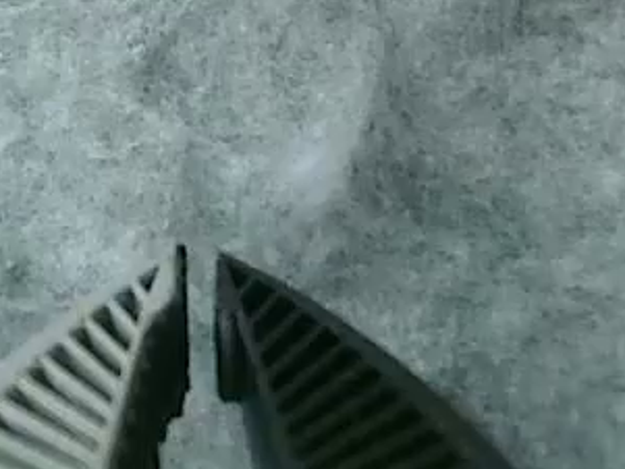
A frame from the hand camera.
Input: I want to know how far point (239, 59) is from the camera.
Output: About 15.5 cm
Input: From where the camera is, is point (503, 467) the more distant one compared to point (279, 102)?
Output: No
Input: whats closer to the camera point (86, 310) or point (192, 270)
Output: Point (86, 310)
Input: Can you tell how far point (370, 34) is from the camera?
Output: About 15.5 cm
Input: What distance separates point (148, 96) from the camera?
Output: About 15.5 cm
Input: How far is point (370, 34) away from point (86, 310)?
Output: About 6.9 cm
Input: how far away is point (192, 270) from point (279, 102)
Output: About 3.1 cm
